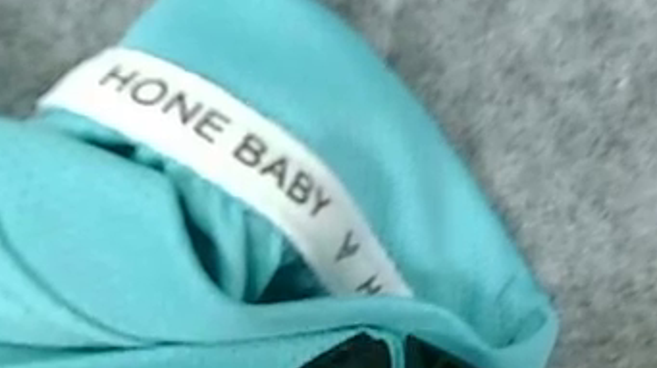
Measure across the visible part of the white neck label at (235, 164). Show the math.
Real span ≈ 4.7 cm
Endpoints: (80, 66), (394, 265)
Apparent span = √((394 - 80)² + (265 - 66)²) = 372 px
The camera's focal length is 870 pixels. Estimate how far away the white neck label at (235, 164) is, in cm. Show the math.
Depth = focal length × real span / apparent span = 870 × 4.7 / 372 = 11.0 cm
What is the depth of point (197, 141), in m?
0.11
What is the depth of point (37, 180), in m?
0.11
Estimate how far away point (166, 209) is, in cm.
11.4
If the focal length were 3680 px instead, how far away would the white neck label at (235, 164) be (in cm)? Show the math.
Depth = focal length × real span / apparent span = 3680 × 4.7 / 372 = 46.5 cm
